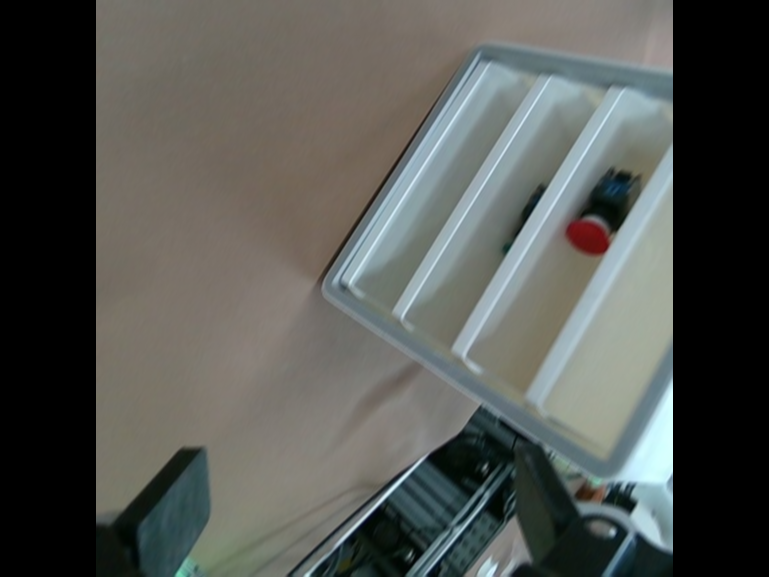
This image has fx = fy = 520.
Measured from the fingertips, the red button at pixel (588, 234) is 13.2 in away.
